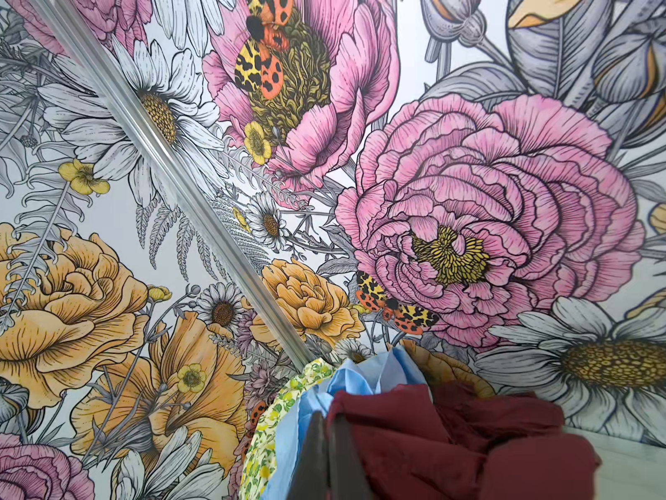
<question>In this photo, does point (45,321) lie less than 100 centimeters from the point the shot was taken from?
a. Yes
b. No</question>
<answer>a</answer>
<question>From this vantage point, how far off is point (378,298)?
a. 10.9 centimeters
b. 5.0 centimeters
c. 51.6 centimeters
d. 23.8 centimeters</question>
<answer>c</answer>
<question>Tell me the distance from the viewpoint to point (32,190).
a. 24.0 centimeters
b. 85.5 centimeters
c. 45.3 centimeters</question>
<answer>c</answer>
<question>In terms of distance from the camera, does point (364,137) exceed point (541,391)?
a. No
b. Yes</question>
<answer>a</answer>
<question>Can you tell how far point (334,162) is from the camera?
a. 312.1 centimeters
b. 158.4 centimeters
c. 40.8 centimeters
d. 80.4 centimeters</question>
<answer>c</answer>
<question>Find the depth of point (460,380).
a. 51.2 centimeters
b. 91.9 centimeters</question>
<answer>a</answer>
